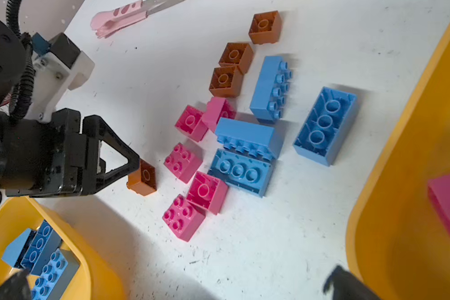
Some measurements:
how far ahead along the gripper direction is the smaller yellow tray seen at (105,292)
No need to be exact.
Around 13 cm.
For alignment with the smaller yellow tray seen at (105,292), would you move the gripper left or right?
Left.
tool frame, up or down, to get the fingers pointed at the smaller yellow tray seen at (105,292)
Down.
